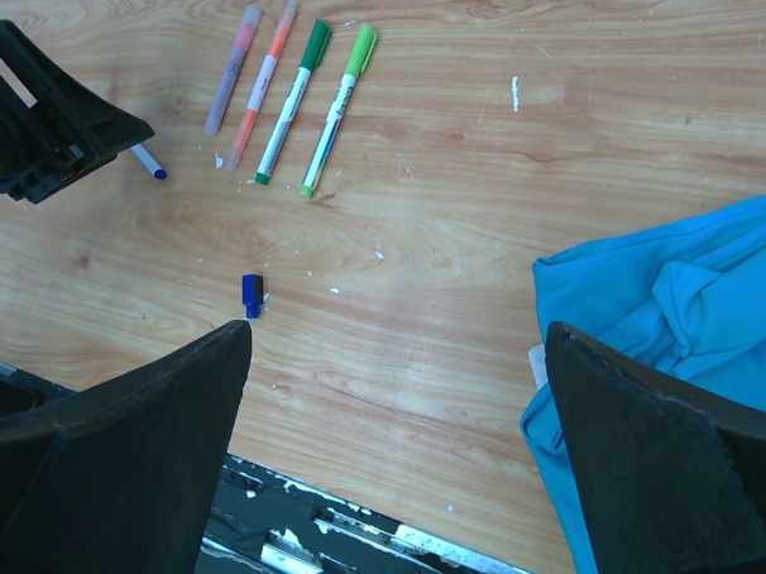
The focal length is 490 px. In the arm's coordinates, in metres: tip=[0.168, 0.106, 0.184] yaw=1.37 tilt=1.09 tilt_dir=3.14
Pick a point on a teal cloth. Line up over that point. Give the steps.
Teal cloth: pixel (700, 296)
Going straight down, the gripper lands at: (488, 347)
Offset right in the picture ≈ 0.113 m
Offset up in the picture ≈ 0.022 m
Picture right, in the arm's axes = (cos(yaw), sin(yaw)) = (cos(1.37), sin(1.37)) = (0.199, 0.980)
Picture up, in the arm's axes = (-sin(yaw), cos(yaw)) = (-0.980, 0.199)
Move = offset right * picture right + offset up * picture up = 0.113 * (0.199, 0.980) + 0.022 * (-0.980, 0.199) = (0.001, 0.115) m
New position = tip + move = (0.168, 0.106) + (0.001, 0.115) = (0.169, 0.221) m
Distance to move = sqrt(0.001^2 + 0.115^2) = 0.115 m
Lined up to begin with (within 0.02 m)? 0.115 >= 0.02, so no
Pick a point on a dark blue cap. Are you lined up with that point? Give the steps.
Dark blue cap: pixel (250, 282)
Going straight down, the gripper lands at: (488, 347)
Offset right in the picture ≈ -0.178 m
Offset up in the picture ≈ 0.049 m
Picture right, in the arm's axes = (cos(yaw), sin(yaw)) = (cos(1.37), sin(1.37)) = (0.199, 0.980)
Picture up, in the arm's axes = (-sin(yaw), cos(yaw)) = (-0.980, 0.199)
Move = offset right * picture right + offset up * picture up = -0.178 * (0.199, 0.980) + 0.049 * (-0.980, 0.199) = (-0.083, -0.165) m
New position = tip + move = (0.168, 0.106) + (-0.083, -0.165) = (0.085, -0.059) m
Distance to move = sqrt((-0.083)^2 + (-0.165)^2) = 0.185 m
Lined up (within 0.02 m)? 0.185 >= 0.02, so no
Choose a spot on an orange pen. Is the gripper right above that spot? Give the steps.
Orange pen: pixel (266, 75)
Going straight down, the gripper lands at: (488, 347)
Offset right in the picture ≈ -0.179 m
Offset up in the picture ≈ 0.226 m
Picture right, in the arm's axes = (cos(yaw), sin(yaw)) = (cos(1.37), sin(1.37)) = (0.199, 0.980)
Picture up, in the arm's axes = (-sin(yaw), cos(yaw)) = (-0.980, 0.199)
Move = offset right * picture right + offset up * picture up = -0.179 * (0.199, 0.980) + 0.226 * (-0.980, 0.199) = (-0.257, -0.130) m
New position = tip + move = (0.168, 0.106) + (-0.257, -0.130) = (-0.089, -0.024) m
Distance to move = sqrt((-0.257)^2 + (-0.130)^2) = 0.288 m
Lined up (within 0.02 m)? 0.288 >= 0.02, so no
